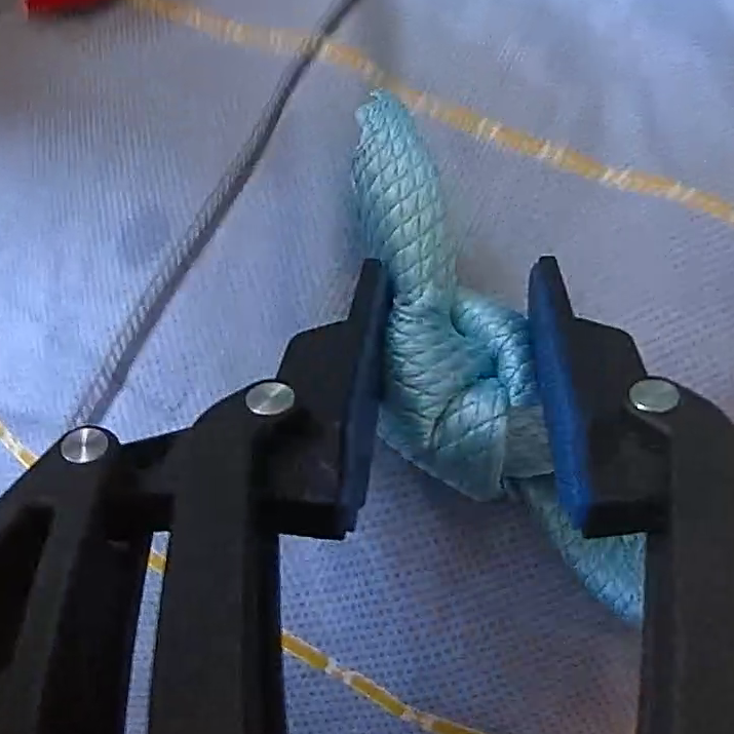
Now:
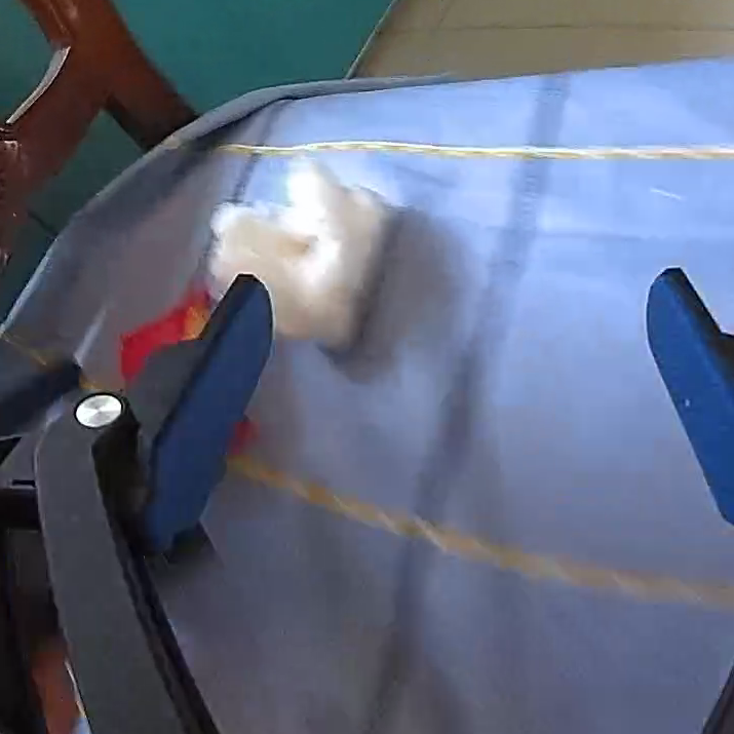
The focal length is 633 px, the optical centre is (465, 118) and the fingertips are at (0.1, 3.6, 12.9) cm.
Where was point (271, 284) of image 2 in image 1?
out of view
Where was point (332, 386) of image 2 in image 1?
out of view
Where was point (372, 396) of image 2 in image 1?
out of view
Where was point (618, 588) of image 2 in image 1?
[488, 135]
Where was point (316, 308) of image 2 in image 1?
out of view
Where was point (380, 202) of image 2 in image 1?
out of view
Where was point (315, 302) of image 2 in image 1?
out of view
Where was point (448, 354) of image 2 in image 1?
out of view
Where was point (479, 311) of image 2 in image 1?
out of view
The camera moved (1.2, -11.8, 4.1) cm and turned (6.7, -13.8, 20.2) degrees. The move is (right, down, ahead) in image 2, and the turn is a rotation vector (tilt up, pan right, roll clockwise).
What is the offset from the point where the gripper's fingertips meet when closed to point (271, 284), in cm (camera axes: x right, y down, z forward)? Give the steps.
Match in image 1: out of view, so can't triangulate
Estimated depth: about 21.2 cm
Right of the camera: about -6.9 cm
Down from the camera: about 5.9 cm
From the fingertips = (right, down, depth) - fingertips = (-6.9, 5.9, 21.2) - (0.1, 3.6, 12.9) = (-7.0, 2.3, 8.3) cm
Between the fingers? no
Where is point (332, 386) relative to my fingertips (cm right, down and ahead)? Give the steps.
Match in image 1: out of view, so can't triangulate
Estimated depth: about 22.1 cm
Right of the camera: about -5.1 cm
Down from the camera: about 10.2 cm
From the fingertips = (right, down, depth) - fingertips = (-5.1, 10.2, 22.1) - (0.1, 3.6, 12.9) = (-5.2, 6.6, 9.2) cm
Between the fingers? no
